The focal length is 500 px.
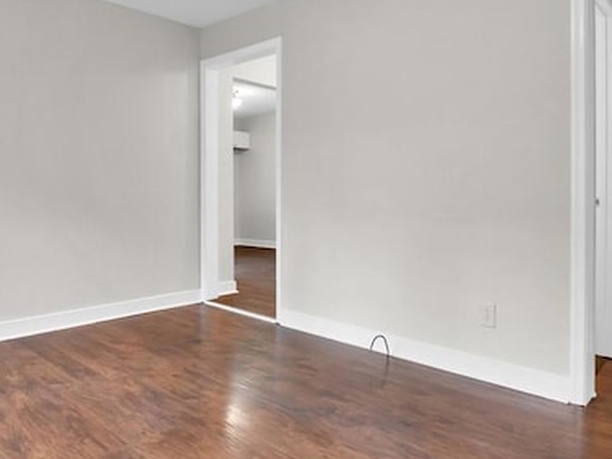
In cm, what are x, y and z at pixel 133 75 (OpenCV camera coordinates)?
(-144, -130, 418)

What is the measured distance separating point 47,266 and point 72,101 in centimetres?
126

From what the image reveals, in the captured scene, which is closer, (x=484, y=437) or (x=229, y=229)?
(x=484, y=437)

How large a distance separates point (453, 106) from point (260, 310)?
94.9 inches

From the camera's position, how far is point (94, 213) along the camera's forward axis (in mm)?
4008

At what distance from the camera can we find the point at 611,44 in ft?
10.0

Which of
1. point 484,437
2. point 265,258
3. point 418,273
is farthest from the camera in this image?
point 265,258

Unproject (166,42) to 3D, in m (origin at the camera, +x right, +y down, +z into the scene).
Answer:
(-1.23, -1.65, 4.38)

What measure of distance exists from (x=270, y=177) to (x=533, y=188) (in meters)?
7.51

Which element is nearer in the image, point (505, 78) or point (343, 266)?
point (505, 78)

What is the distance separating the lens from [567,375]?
2483 mm

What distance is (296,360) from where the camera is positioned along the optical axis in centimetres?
312

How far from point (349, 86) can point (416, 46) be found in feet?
1.81

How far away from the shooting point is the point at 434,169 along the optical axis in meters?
2.98

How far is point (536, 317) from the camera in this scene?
2581 mm

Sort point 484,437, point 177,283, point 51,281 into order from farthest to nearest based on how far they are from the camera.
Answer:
point 177,283 > point 51,281 > point 484,437

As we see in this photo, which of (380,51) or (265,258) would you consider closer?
(380,51)

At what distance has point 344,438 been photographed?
83.8 inches

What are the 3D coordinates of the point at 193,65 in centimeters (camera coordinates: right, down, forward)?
(-103, -152, 460)

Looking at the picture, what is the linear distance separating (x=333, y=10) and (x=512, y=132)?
1605 mm

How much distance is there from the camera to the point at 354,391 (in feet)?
8.63

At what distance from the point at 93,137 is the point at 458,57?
2.80 m

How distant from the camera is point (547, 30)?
248cm
